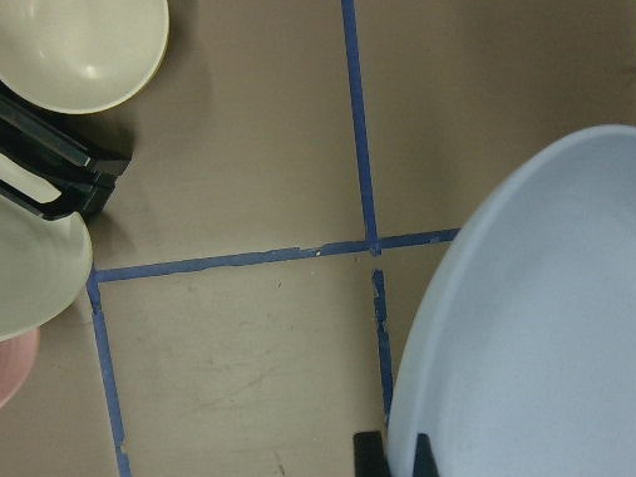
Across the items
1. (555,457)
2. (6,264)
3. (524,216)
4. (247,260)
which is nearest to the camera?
(524,216)

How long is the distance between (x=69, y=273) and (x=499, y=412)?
1.107 feet

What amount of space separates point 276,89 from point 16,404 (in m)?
0.351

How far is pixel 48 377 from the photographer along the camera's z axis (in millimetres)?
515

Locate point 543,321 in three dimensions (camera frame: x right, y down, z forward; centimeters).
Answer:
(8.1, 3.0, 20.5)

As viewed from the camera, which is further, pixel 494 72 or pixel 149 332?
pixel 149 332

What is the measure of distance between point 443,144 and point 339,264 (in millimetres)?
133

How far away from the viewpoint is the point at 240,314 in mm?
507

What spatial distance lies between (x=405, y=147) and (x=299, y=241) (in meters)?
0.119

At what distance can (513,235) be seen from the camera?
18.7 centimetres

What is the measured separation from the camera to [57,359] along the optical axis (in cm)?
51.2

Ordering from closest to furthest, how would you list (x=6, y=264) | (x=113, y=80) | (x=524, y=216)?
(x=524, y=216) → (x=6, y=264) → (x=113, y=80)

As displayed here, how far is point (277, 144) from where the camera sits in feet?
1.591

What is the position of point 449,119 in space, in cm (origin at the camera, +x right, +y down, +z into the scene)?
(10.9, -9.8, 48.2)

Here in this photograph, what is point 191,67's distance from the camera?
18.67 inches

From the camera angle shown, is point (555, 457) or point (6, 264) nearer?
point (555, 457)

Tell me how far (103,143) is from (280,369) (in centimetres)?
23.8

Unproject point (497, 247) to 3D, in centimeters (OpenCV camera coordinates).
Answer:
(5.6, 0.3, 18.2)

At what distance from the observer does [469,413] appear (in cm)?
18.9

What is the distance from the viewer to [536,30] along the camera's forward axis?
471mm

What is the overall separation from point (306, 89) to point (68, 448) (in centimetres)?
37.5

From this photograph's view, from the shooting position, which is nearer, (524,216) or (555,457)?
(524,216)

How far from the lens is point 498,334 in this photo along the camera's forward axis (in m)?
0.195
